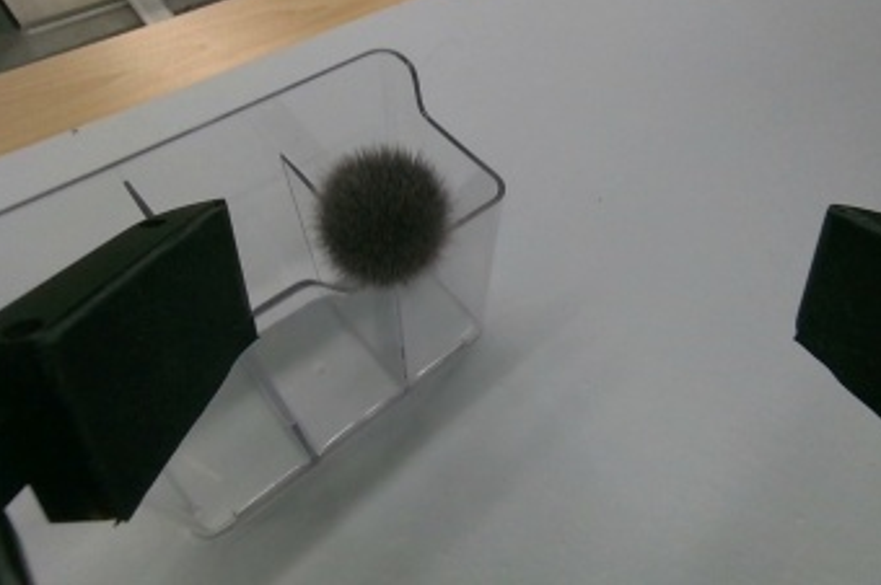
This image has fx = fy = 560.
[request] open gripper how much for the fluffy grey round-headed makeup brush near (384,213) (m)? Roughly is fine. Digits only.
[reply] 0.02
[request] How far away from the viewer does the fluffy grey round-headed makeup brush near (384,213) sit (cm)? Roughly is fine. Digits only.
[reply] 10
